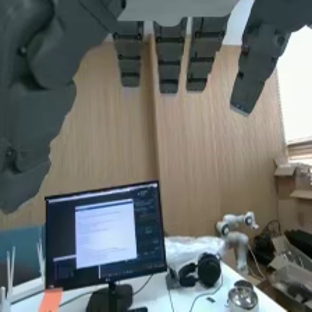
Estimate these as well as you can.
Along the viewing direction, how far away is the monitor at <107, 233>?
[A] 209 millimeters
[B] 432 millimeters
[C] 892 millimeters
C
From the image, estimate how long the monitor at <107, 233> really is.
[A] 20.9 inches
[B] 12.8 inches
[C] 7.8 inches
A
